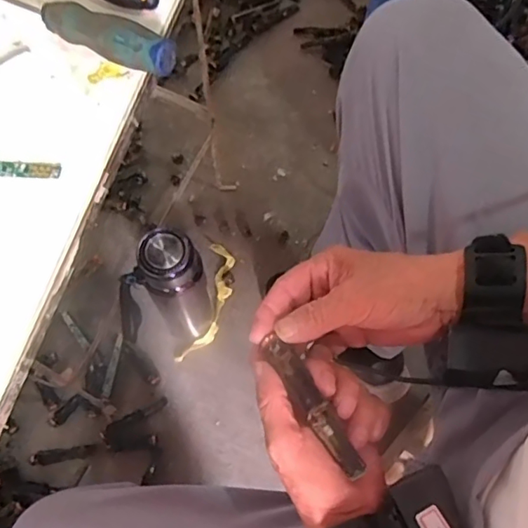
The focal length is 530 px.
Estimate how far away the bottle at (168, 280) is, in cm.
71.7
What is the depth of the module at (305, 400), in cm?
34.1
